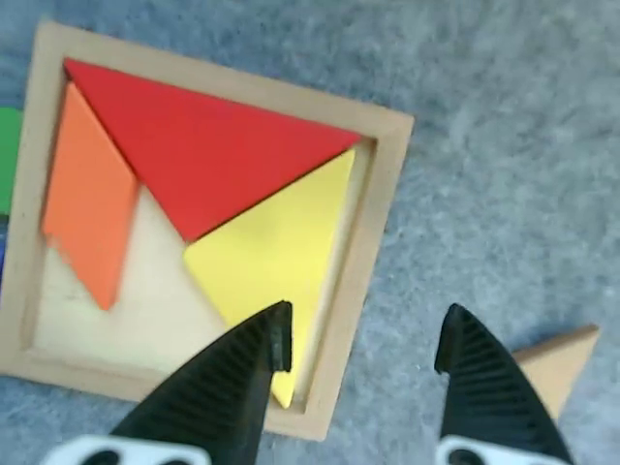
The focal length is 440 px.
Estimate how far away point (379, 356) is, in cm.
16.5
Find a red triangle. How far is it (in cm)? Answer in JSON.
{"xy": [204, 145], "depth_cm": 14.1}
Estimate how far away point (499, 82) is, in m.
0.149
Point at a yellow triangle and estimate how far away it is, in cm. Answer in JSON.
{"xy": [276, 252], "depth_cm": 14.8}
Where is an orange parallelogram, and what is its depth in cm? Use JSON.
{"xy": [92, 207], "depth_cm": 14.4}
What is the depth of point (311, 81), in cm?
14.8
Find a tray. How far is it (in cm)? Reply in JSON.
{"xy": [233, 89], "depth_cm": 13.9}
